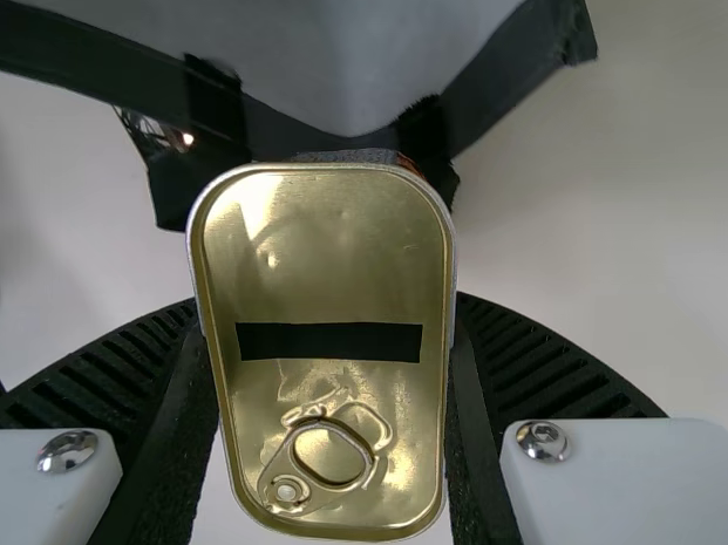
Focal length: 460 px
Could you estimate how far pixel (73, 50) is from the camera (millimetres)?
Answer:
The depth is 149 millimetres.
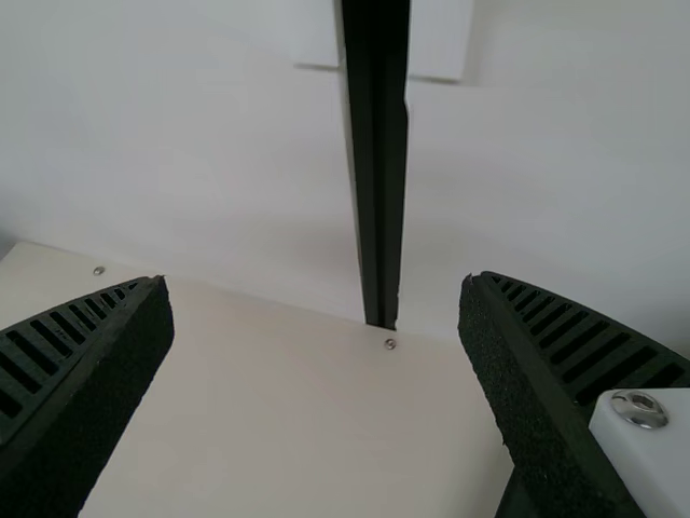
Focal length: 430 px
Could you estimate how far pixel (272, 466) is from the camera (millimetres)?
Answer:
The depth is 452 millimetres.
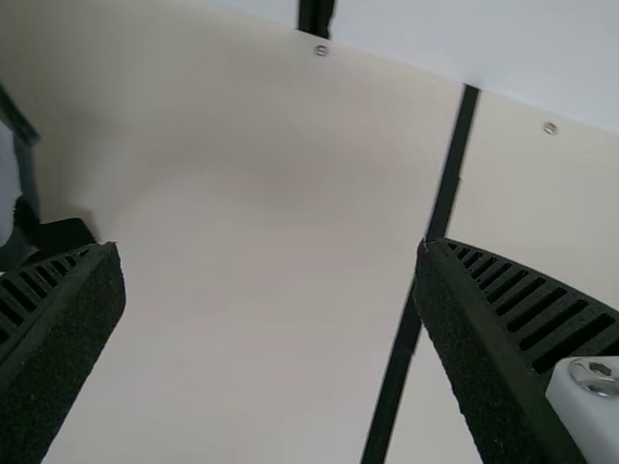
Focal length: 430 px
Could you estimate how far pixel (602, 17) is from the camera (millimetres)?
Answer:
The depth is 353 millimetres.
